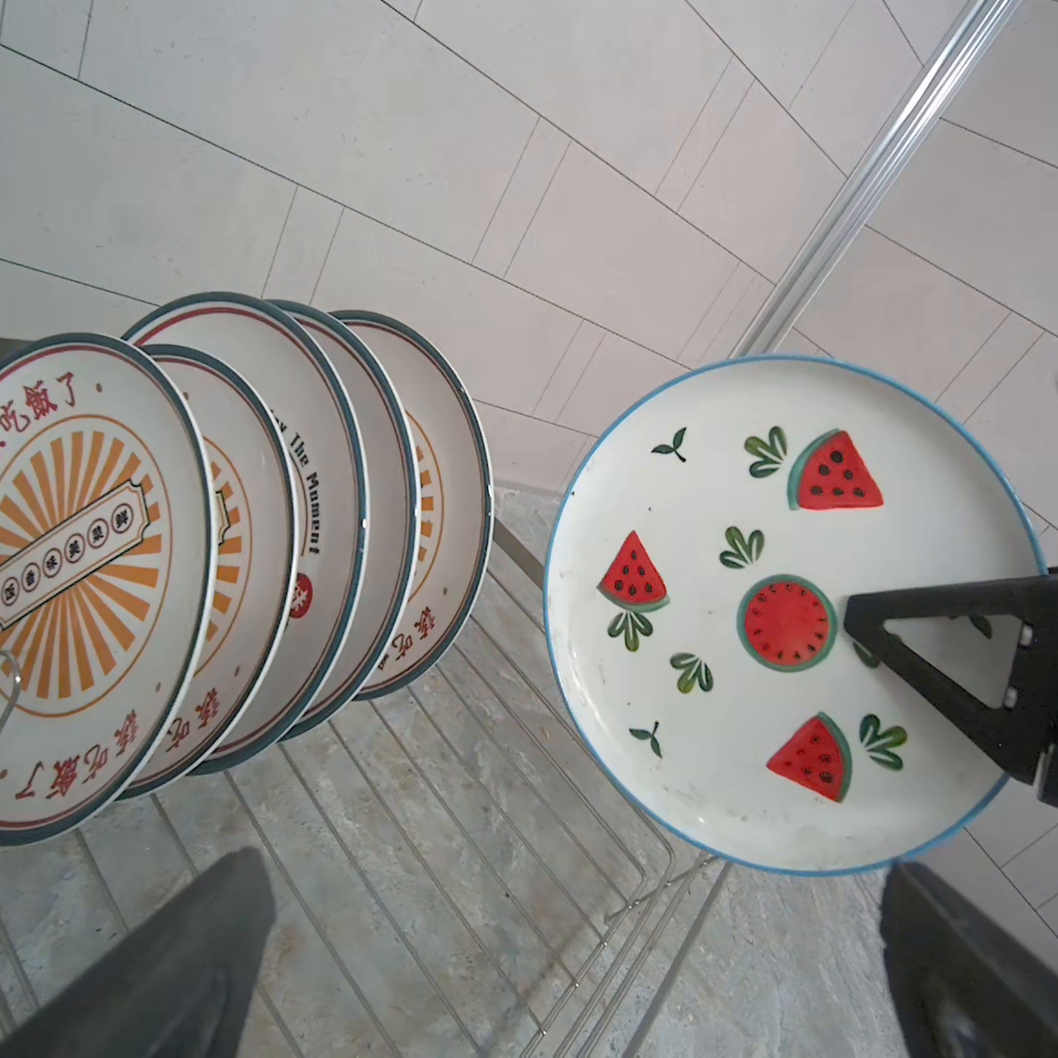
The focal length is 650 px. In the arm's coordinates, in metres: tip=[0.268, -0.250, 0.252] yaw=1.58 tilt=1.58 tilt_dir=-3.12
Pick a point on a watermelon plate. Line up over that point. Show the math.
Watermelon plate: pixel (713, 498)
Spot straight below the gripper: below the picture
Gap right in the picture ~ 0.076 m
Gap up in the picture ~ 0.208 m
Picture right, in the arm's axes = (cos(yaw), sin(yaw)) = (cos(1.58), sin(1.58)) = (-0.009, 1.000)
Picture up, in the arm's axes = (-sin(yaw), cos(yaw)) = (-1.000, -0.009)
Move = gap right * picture right + gap up * picture up = 0.076 * (-0.009, 1.000) + 0.208 * (-1.000, -0.009) = (-0.209, 0.074) m
Target = tip + move = (0.268, -0.250) + (-0.209, 0.074) = (0.059, -0.176) m
Distance to move = sqrt((-0.209)**2 + 0.074**2) = 0.222 m
Lined up already (within 0.02 m)? 0.222 >= 0.02, so no
